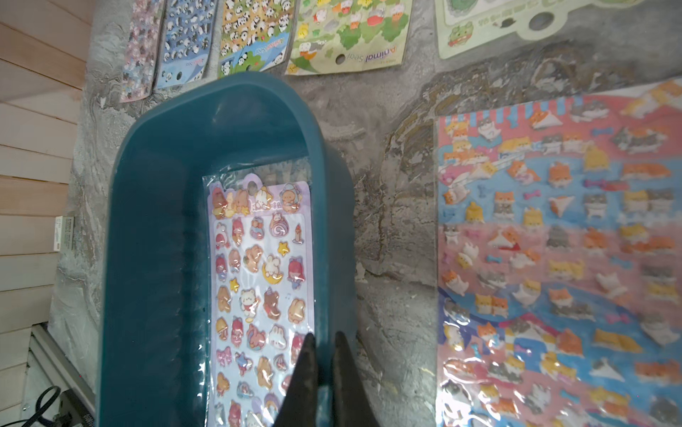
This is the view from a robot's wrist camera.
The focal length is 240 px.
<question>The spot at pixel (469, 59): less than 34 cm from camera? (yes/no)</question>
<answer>Yes.</answer>
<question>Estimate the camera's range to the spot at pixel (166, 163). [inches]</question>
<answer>6.7 in.</answer>
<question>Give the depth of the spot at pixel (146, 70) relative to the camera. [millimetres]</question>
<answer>325 mm.</answer>
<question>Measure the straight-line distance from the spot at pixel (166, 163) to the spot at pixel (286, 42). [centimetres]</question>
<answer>13.6 cm.</answer>
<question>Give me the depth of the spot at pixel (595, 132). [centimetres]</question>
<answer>11.6 cm.</answer>
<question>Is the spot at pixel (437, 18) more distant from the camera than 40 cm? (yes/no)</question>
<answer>No.</answer>
